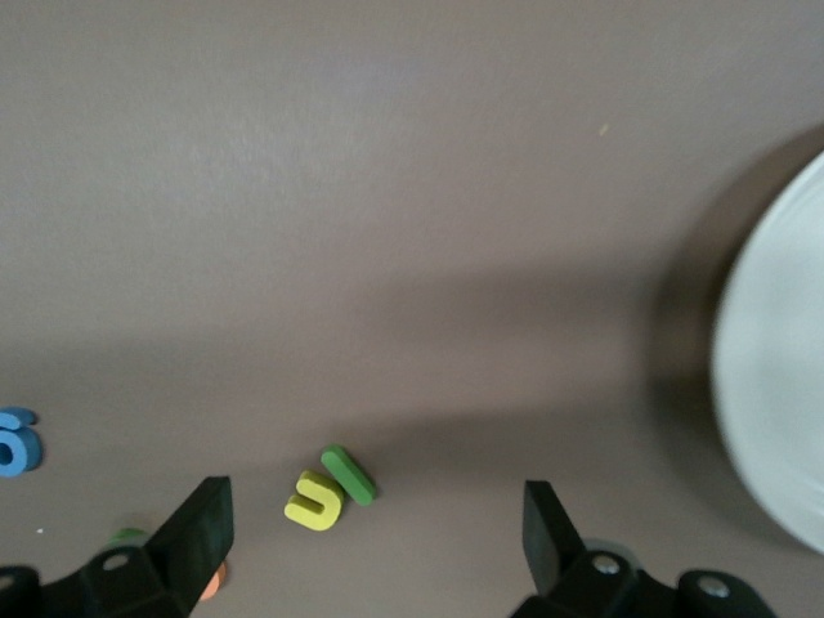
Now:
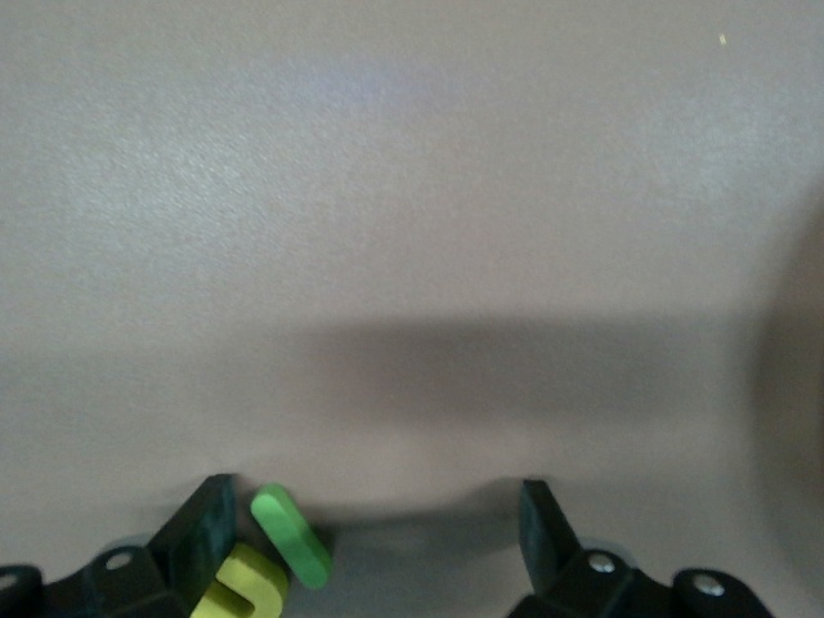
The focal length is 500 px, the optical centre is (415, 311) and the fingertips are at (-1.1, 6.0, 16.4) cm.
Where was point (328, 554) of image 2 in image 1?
[372, 485]
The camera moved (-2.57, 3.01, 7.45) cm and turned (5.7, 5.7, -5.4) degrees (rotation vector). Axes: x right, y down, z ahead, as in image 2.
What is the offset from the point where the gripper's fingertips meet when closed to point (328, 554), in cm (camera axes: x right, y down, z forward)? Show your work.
In image 1: (372, 485)
Lens distortion: small
Corrected for the turn = (372, 485) rotated by (-5.7, -5.7, 5.4) degrees = (299, 539)
Disparity in x = 299 − 328 = -29 px
Pixels from centre = 299 − 415 = -116 px
Depth = (focal length × move right − pixels from centre × move ahead) ÷ disparity = (500 × (-2.57) − (-116) × 7.45) ÷ (-29) = (-1285 − (-864.2)) ÷ (-29) = -420.8 ÷ (-29) = 14.5 cm
Right of the camera = (x − centre x) × depth ÷ focal length = (328 − 415) × 14.5 ÷ 500 = -2.5 cm
Down from the camera = (y − centre y) × depth ÷ focal length = (554 − 311) × 14.5 ÷ 500 = 7.0 cm
From the fingertips = (right, down, depth) − fingertips = (-2.5, 7.0, 14.5) − (-1.1, 6.0, 16.4) = (-1.4, 1.0, -1.9) cm
Is that point where the fingertips would close? yes
